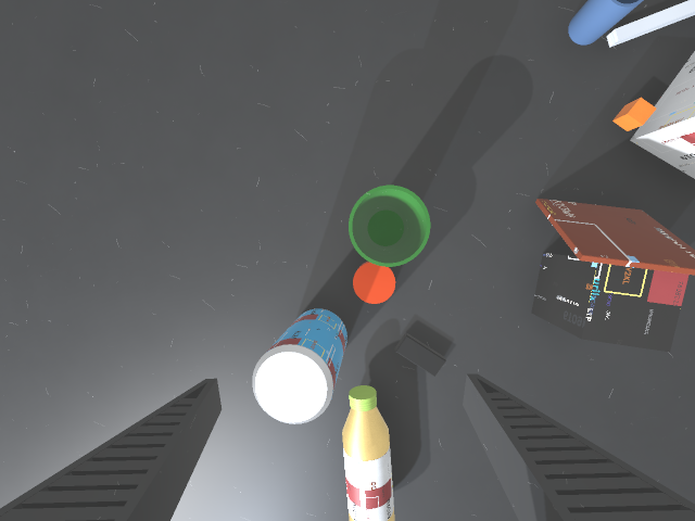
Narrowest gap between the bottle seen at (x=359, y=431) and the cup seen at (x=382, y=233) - 152 mm
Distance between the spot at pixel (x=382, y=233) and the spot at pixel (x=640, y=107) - 270 mm
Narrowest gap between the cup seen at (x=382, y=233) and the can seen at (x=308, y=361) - 81 mm
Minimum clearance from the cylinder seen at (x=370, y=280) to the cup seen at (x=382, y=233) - 12 mm
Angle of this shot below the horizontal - 82 deg
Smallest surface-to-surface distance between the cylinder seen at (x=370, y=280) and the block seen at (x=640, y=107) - 269 mm
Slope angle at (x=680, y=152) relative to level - 90 deg
